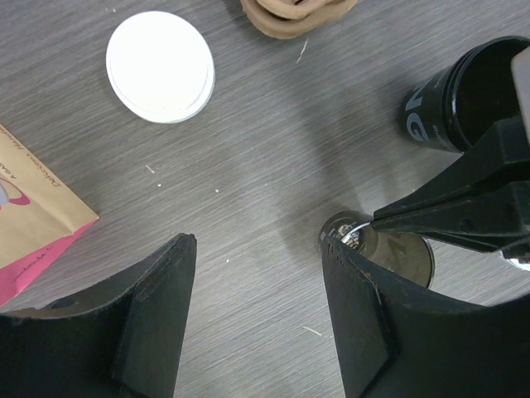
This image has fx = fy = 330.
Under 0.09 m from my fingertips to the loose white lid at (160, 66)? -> no
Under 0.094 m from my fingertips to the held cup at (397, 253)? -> no
